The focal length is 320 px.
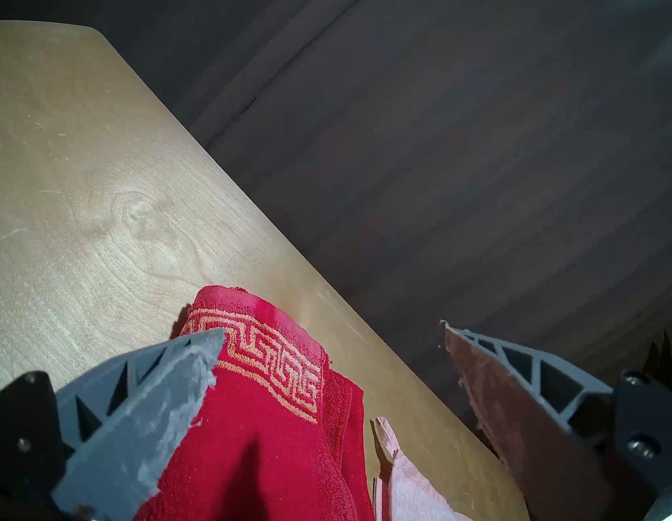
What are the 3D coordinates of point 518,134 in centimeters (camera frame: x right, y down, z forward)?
(52.2, -35.5, 85.1)

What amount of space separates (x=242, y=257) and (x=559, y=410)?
0.33 metres

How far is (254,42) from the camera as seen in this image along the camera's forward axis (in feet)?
2.67

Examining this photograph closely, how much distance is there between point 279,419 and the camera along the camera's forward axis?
20.5cm

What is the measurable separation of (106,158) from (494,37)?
37.21 inches

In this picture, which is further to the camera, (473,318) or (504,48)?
(473,318)

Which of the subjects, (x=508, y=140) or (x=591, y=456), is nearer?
(x=591, y=456)

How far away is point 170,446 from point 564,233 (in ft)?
3.81

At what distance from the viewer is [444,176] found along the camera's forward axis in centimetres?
92.8

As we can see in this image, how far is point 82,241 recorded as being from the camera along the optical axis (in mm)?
211

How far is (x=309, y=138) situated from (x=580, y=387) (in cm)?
95.3

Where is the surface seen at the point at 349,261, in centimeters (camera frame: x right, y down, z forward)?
(4.7, 0.4, 108.0)

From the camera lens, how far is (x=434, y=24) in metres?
0.76

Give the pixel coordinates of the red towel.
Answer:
(281, 445)

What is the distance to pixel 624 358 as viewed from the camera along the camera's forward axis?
1105 mm

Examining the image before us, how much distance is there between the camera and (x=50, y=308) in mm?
170

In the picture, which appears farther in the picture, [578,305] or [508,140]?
[578,305]

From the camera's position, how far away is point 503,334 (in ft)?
3.67
